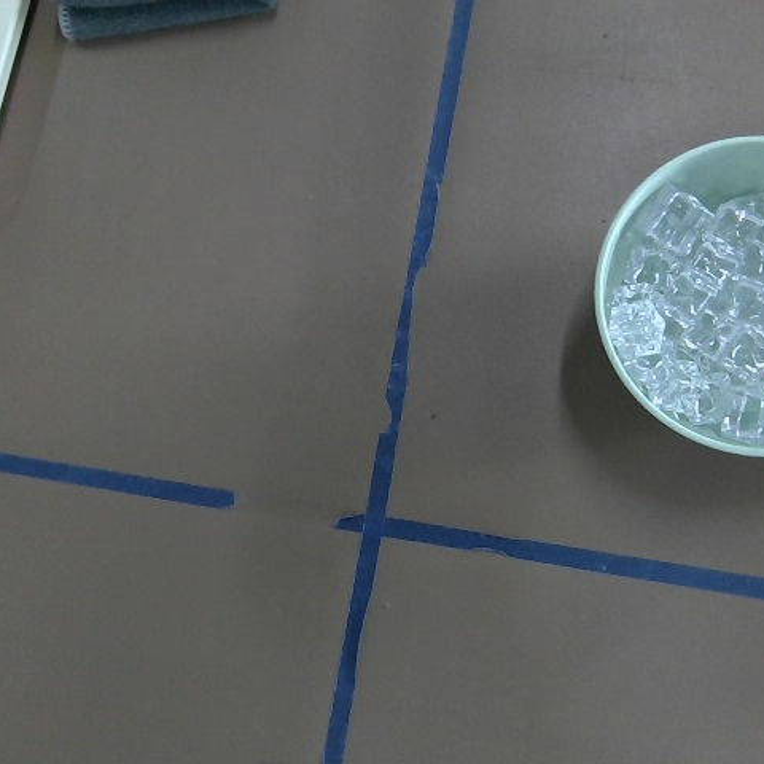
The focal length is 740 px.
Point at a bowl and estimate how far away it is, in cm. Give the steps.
Location: (611, 269)
Opposite edges: (763, 137), (763, 457)
Size in the image = 457 − 137 = 320 px
True size ≈ 13.8 cm
Distance from the camera = focal length × true size / size in the image = 740 × 13.8 / 320 = 31.9 cm
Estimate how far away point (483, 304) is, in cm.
37.4
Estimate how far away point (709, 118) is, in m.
0.376
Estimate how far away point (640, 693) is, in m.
0.346
